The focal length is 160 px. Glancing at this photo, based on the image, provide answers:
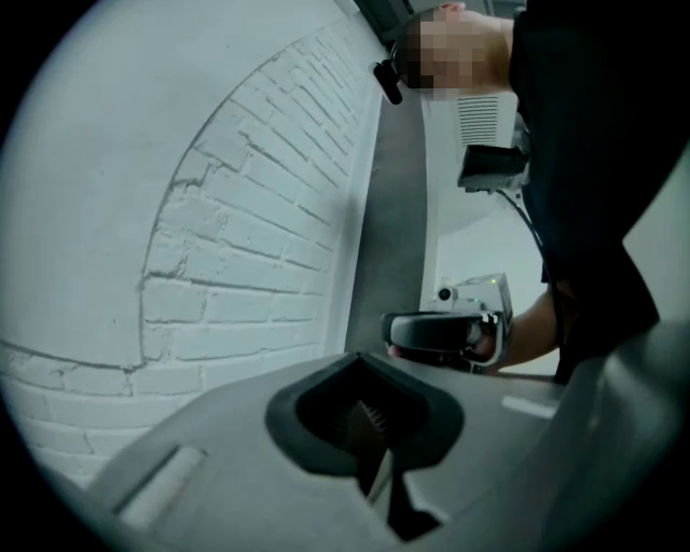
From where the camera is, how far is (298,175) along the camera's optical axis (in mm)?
324

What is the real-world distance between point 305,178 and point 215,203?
0.213m

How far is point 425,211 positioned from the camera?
42.8cm

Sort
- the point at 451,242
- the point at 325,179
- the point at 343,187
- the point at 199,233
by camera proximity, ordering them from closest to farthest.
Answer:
the point at 199,233 < the point at 325,179 < the point at 343,187 < the point at 451,242

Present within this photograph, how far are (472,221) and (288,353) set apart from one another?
399.6cm

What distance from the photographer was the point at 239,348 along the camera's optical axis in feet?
0.832

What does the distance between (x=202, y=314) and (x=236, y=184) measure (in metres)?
0.219

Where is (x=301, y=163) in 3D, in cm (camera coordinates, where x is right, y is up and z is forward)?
(-10.8, 25.9, 32.6)

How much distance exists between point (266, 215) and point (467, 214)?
3679 mm

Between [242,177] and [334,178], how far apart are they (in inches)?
10.55

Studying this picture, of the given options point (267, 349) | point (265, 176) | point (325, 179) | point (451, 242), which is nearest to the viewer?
point (265, 176)

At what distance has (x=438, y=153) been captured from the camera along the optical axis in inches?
65.54

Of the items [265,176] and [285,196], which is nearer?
[265,176]

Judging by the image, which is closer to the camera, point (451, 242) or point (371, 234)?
point (371, 234)

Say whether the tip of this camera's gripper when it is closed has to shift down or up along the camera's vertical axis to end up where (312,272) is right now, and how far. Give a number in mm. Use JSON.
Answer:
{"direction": "up", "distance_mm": 60}

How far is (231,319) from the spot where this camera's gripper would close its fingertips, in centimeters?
24.9

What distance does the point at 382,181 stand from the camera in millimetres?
515

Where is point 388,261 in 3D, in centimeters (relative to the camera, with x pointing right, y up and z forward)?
(11.7, 3.9, 45.7)

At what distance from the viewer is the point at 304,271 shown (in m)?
0.374

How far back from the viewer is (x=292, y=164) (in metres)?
0.308

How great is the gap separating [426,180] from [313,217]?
0.370m

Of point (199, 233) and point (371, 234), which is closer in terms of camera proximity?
point (199, 233)

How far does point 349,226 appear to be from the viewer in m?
0.486

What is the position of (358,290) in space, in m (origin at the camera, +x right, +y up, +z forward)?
(0.032, -0.047, 0.488)

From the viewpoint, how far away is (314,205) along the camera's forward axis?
0.377 meters

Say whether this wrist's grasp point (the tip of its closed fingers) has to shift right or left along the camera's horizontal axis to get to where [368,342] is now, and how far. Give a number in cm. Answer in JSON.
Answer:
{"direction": "right", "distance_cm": 4.9}

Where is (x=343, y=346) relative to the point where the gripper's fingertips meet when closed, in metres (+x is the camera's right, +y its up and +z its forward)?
(-0.022, -0.169, 0.368)
